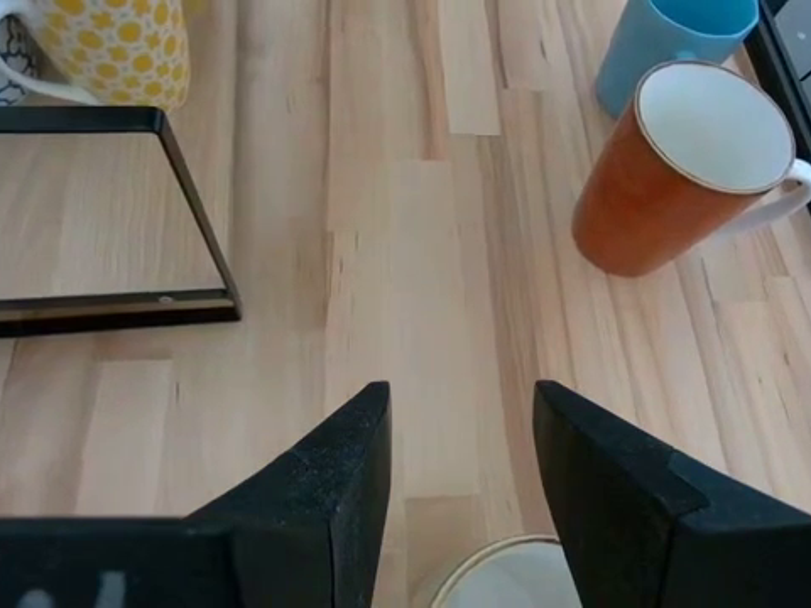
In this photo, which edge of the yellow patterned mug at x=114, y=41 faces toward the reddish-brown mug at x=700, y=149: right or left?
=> right
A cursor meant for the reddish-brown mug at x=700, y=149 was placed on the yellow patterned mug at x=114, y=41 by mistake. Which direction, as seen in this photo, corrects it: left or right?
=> right
